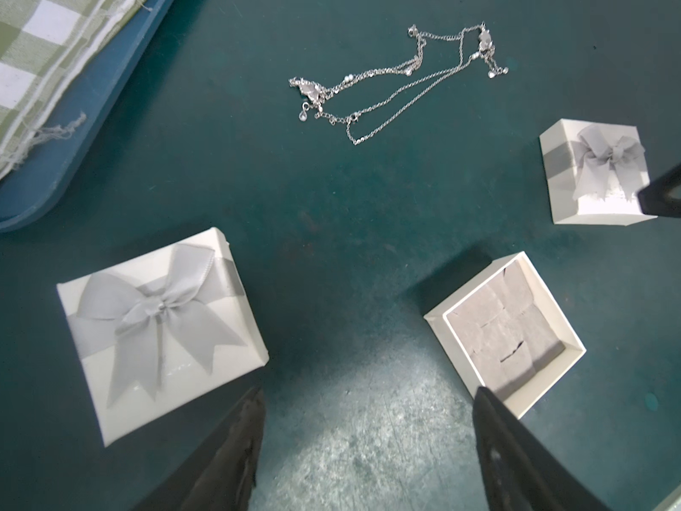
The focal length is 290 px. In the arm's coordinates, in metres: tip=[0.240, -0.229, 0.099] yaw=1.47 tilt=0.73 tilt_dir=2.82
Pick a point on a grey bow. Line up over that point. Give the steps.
Grey bow: pixel (135, 311)
Where the gripper would land: (339, 367)
Gap right in the image: about -0.101 m
Gap up in the image: about 0.031 m
Image right, in the arm's axes = (cos(yaw), sin(yaw)) = (cos(1.47), sin(1.47)) = (0.101, 0.995)
Image up, in the arm's axes = (-sin(yaw), cos(yaw)) = (-0.995, 0.101)
Move = gap right * image right + gap up * image up = -0.101 * (0.101, 0.995) + 0.031 * (-0.995, 0.101) = (-0.041, -0.097) m
New position = tip + move = (0.240, -0.229) + (-0.041, -0.097) = (0.199, -0.326) m
Length of the move = sqrt((-0.041)^2 + (-0.097)^2) = 0.105 m
Lined up to begin with (within 0.02 m)? 0.105 >= 0.02, so no
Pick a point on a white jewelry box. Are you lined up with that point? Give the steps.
White jewelry box: pixel (470, 366)
Where the gripper would land: (339, 367)
Gap right in the image: about 0.074 m
Gap up in the image: about 0.002 m
Image right, in the arm's axes = (cos(yaw), sin(yaw)) = (cos(1.47), sin(1.47)) = (0.101, 0.995)
Image up, in the arm's axes = (-sin(yaw), cos(yaw)) = (-0.995, 0.101)
Move = gap right * image right + gap up * image up = 0.074 * (0.101, 0.995) + 0.002 * (-0.995, 0.101) = (0.005, 0.074) m
New position = tip + move = (0.240, -0.229) + (0.005, 0.074) = (0.245, -0.155) m
Length of the move = sqrt(0.005^2 + 0.074^2) = 0.074 m
Lined up (within 0.02 m)? 0.074 >= 0.02, so no
